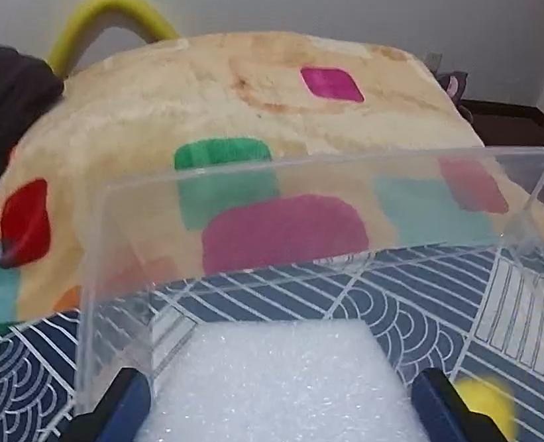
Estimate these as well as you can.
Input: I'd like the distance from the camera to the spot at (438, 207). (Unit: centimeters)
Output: 21.7 centimeters.
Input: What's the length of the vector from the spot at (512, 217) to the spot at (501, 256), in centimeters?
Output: 2.7 centimeters.
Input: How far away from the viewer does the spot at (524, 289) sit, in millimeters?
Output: 218 millimeters.
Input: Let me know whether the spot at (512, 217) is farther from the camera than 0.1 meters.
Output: Yes.
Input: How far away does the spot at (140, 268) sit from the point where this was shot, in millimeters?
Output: 202 millimeters.
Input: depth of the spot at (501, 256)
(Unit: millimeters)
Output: 237 millimeters.
